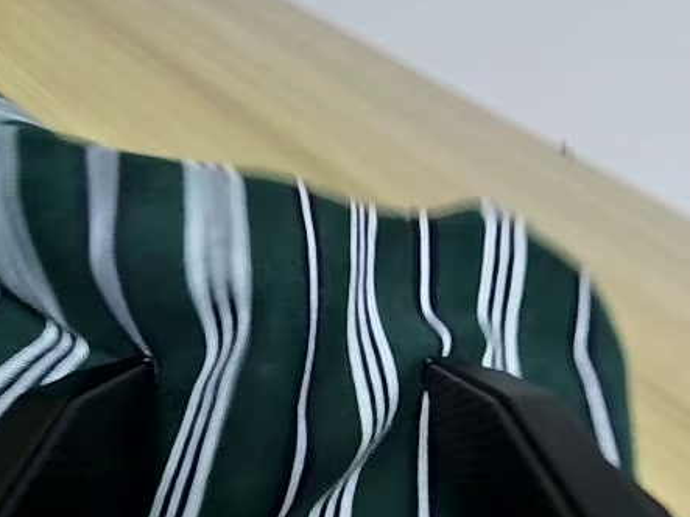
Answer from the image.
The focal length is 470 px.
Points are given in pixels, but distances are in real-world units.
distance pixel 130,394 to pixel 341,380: 4 centimeters.
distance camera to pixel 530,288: 14 centimeters.
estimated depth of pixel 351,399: 9 centimeters.
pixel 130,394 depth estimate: 7 centimeters.
